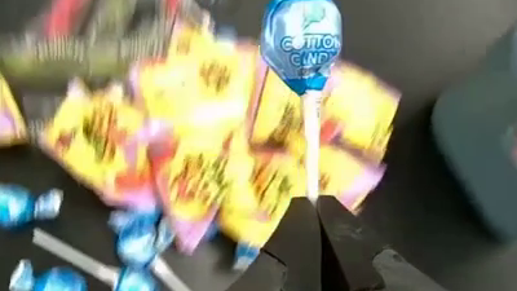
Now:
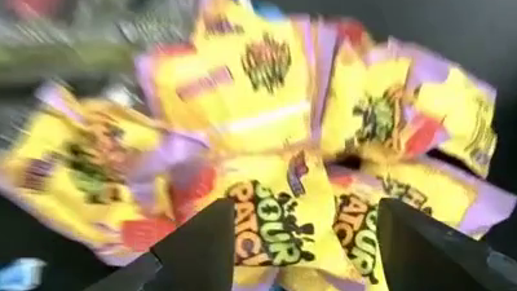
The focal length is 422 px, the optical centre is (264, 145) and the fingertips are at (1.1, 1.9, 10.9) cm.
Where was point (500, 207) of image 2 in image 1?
[376, 173]
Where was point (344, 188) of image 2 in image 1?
[264, 160]
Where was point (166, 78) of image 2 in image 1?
[148, 82]
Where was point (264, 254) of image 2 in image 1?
[199, 199]
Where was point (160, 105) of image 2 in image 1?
[143, 100]
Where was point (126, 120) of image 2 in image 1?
[121, 108]
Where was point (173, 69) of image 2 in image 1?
[153, 76]
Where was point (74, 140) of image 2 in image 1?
[87, 119]
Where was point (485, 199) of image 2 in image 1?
[367, 170]
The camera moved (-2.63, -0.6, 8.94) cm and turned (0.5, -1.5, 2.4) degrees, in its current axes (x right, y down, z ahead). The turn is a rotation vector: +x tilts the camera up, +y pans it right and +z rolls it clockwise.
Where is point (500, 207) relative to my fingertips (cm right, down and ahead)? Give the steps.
Match in image 1: (376, 173)
Lens distortion: small
With the camera's turn undone = (376, 173) rotated by (-0.5, 1.5, -2.4) degrees = (389, 172)
Shift in x = 389 - 500 = -111 px
Pixels from centre = 389 - 264 = 125 px
Depth = (focal length · move right - pixels from centre · move ahead) / shift = (422 · (-2.63) - 125 · 8.94) / (-111) = (-1109.86 - 1117.5) / (-111) = -2227.36 / (-111) = 20.1 cm
Right of the camera ≈ 11.4 cm
Down from the camera ≈ 3.0 cm
From the fingertips = (right, down, depth) - fingertips = (11.4, 3.0, 20.1) - (1.1, 1.9, 10.9) = (10.3, 1.1, 9.2) cm
If I closed now, would that point be between the fingertips? no
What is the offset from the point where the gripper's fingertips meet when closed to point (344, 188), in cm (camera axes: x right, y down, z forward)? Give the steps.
Match in image 1: (264, 160)
Lens distortion: small
With the camera's turn undone = (264, 160) rotated by (-0.5, 1.5, -2.4) degrees = (276, 163)
Shift in x = 276 - 344 = -68 px
Pixels from centre = 276 - 264 = 12 px
Depth = (focal length · move right - pixels from centre · move ahead) / shift = (422 · (-2.63) - 12 · 8.94) / (-68) = (-1109.86 - 107.28) / (-68) = -1217.14 / (-68) = 17.9 cm
Right of the camera = (x - centre x) · depth / focal length = (344 - 264) · 17.9 / 422 = 3.4 cm
Down from the camera = (y - centre y) · depth / focal length = (188 - 145) · 17.9 / 422 = 1.8 cm
From the fingertips = (right, down, depth) - fingertips = (3.4, 1.8, 17.9) - (1.1, 1.9, 10.9) = (2.3, -0.1, 7.0) cm
If I closed now, would that point be between the fingertips? no
